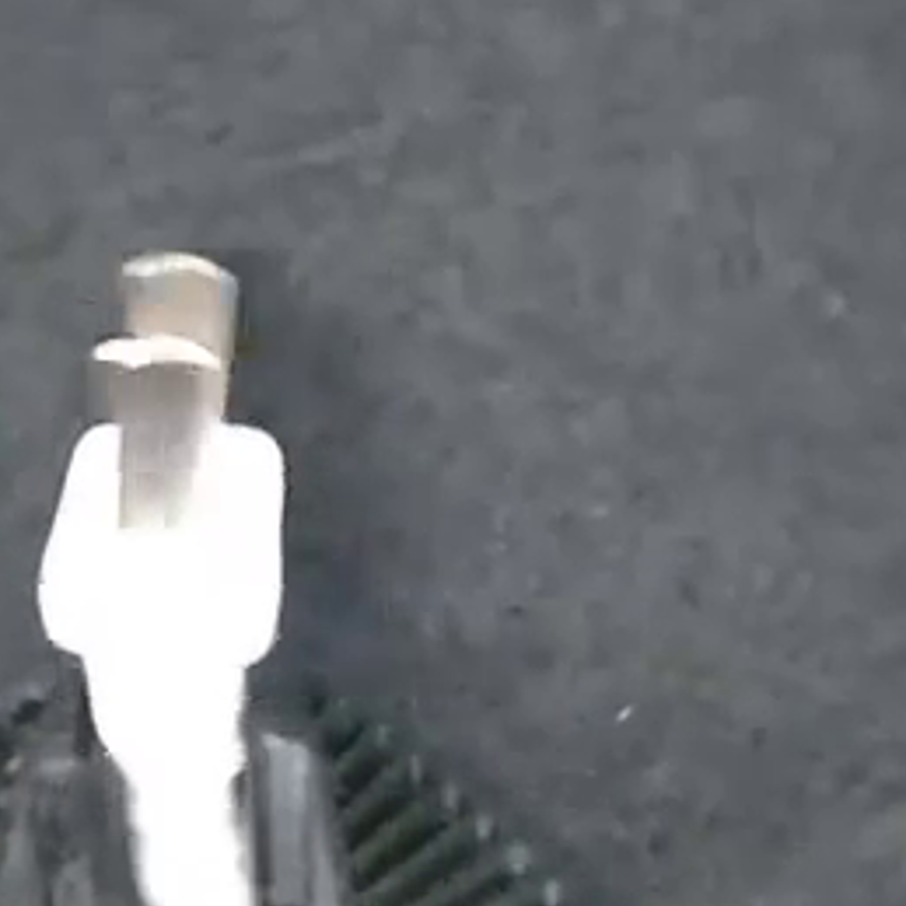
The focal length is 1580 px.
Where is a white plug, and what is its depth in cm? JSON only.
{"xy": [162, 568], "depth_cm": 10.1}
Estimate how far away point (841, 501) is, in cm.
11.6
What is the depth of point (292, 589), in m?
0.119
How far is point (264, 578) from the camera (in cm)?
10.3
